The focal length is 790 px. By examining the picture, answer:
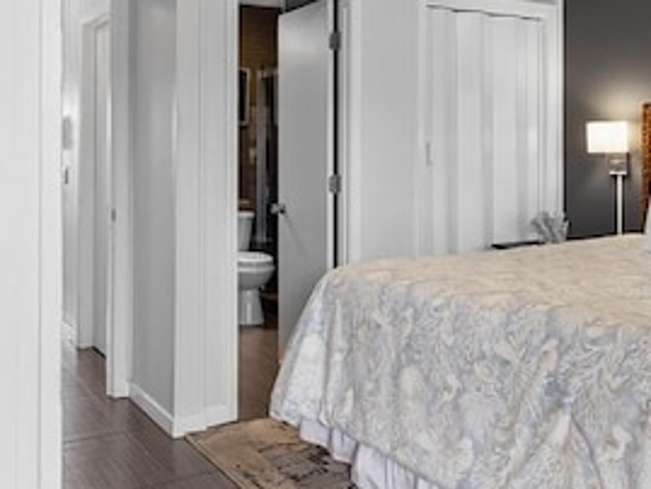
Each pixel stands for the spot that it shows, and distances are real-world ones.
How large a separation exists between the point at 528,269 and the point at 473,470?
0.90 m

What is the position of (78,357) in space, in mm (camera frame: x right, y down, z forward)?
(-1601, 728, 5172)

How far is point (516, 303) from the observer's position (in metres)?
2.37

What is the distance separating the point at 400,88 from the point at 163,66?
1319mm

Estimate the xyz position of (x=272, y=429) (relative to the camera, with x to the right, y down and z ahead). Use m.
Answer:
(-0.25, 0.88, 3.77)

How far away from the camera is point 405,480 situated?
2.85 metres

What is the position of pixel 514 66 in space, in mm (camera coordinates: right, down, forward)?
(1164, -1096, 4784)

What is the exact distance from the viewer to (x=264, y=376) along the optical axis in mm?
4733

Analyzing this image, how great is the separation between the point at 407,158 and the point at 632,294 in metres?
2.12

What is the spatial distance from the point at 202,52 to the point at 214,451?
182 cm

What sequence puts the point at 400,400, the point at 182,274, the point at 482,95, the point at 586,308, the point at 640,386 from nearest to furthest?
the point at 640,386, the point at 586,308, the point at 400,400, the point at 182,274, the point at 482,95

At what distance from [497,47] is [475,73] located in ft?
0.81

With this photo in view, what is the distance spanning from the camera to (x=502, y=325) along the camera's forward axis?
2.35 m

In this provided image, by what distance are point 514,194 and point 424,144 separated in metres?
0.76

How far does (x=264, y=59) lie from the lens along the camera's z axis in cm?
680

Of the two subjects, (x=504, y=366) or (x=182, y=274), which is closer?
(x=504, y=366)

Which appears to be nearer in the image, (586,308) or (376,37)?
(586,308)

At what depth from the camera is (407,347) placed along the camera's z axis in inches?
107

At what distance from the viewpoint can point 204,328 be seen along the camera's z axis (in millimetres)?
3793

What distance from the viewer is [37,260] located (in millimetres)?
1018

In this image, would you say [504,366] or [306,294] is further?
[306,294]

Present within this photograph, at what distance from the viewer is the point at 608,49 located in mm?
4589

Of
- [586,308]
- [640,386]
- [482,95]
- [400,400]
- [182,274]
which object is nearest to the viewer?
[640,386]
